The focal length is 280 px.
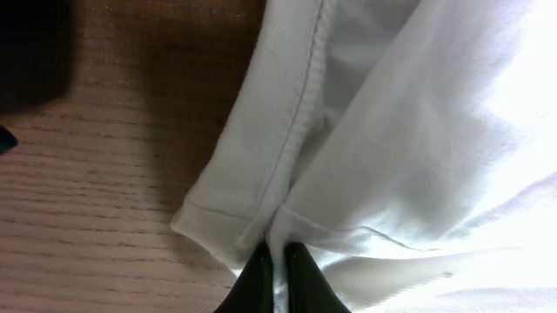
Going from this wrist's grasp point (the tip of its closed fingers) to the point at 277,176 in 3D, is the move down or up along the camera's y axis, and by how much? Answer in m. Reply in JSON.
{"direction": "up", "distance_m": 0.028}

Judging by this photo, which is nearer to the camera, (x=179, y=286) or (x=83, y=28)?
(x=83, y=28)

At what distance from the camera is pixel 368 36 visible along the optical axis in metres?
0.071

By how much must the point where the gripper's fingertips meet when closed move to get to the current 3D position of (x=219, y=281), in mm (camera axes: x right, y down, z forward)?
(-21, 11, 6)

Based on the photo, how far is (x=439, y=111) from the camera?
76 mm

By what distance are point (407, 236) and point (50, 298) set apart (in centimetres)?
12.8

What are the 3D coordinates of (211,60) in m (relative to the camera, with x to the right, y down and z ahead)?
(-0.018, -0.025, 0.074)

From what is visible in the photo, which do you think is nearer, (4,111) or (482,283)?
(4,111)

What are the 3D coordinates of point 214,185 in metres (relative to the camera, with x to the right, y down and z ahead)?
(-0.019, 0.008, 0.084)

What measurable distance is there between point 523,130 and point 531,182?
0.019 metres

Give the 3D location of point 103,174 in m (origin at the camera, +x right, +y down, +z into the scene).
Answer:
(-0.054, 0.005, 0.085)

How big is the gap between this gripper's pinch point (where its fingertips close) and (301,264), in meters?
0.023

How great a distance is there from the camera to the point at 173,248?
0.313 ft

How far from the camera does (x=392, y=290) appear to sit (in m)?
0.101

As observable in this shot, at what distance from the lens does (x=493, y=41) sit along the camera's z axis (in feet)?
0.227

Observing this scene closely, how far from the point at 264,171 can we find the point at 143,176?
37mm

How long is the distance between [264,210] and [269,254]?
0.042 ft

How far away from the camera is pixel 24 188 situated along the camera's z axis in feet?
0.282

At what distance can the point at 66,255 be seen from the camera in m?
0.095

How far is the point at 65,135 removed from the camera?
80mm

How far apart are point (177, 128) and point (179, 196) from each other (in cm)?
2.2

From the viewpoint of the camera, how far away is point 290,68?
0.237 ft

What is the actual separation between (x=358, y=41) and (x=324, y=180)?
39 mm

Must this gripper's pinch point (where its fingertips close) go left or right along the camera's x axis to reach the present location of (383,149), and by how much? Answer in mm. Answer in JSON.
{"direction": "right", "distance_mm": 30}
